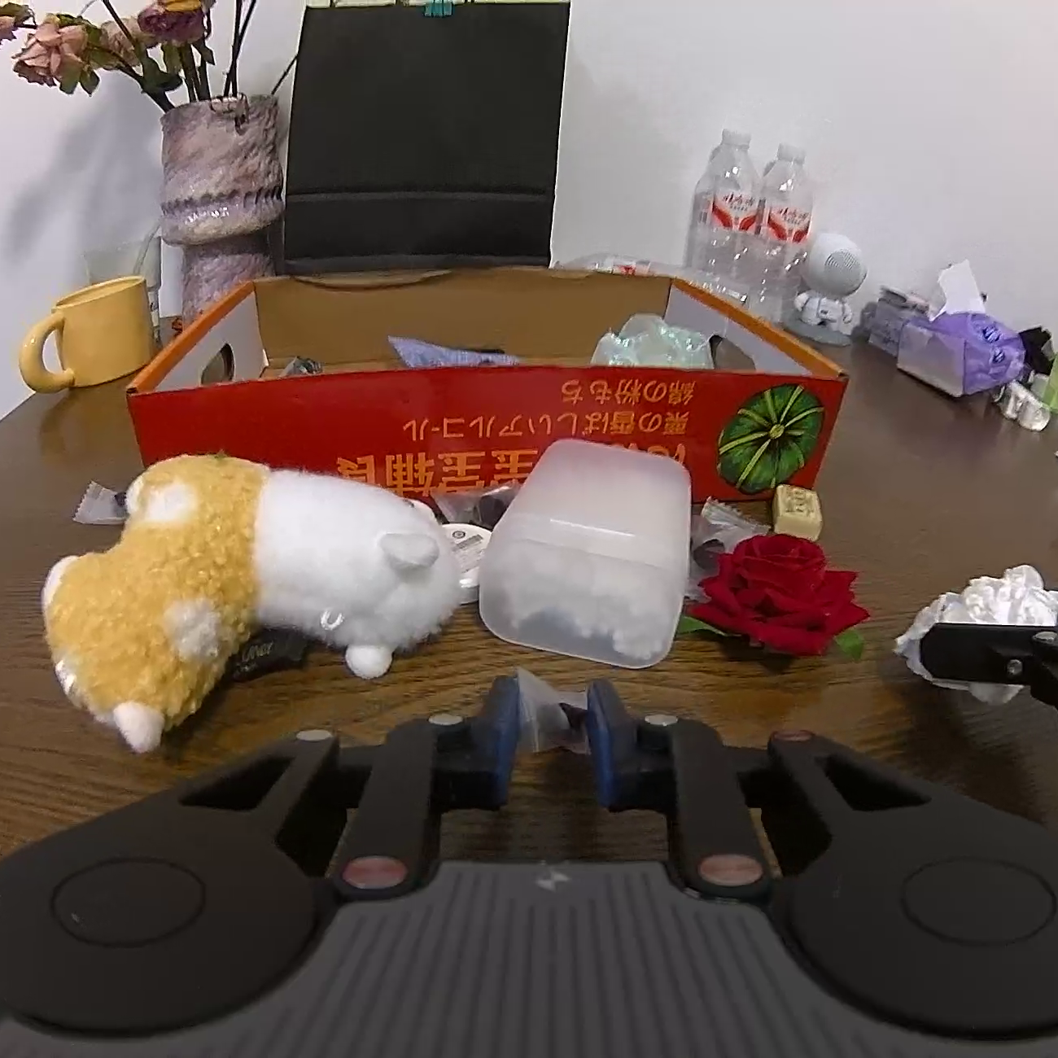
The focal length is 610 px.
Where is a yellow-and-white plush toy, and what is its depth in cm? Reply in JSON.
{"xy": [234, 570], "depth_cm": 16.1}
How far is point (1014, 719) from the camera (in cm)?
18.5
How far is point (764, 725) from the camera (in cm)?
18.4
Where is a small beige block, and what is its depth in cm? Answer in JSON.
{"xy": [800, 511], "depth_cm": 27.7}
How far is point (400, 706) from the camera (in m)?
0.180
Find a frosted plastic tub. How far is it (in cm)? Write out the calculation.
Location: (588, 566)
Opposite edges: (494, 529), (688, 572)
Size in the image = √((688 - 494)² + (572 - 529)²) = 199 px
Real size ≈ 6.4 cm
Distance = focal length · real size / size in the image = 610 · 6.4 / 199 = 19.6 cm
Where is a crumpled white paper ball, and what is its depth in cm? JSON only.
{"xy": [983, 607], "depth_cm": 17.0}
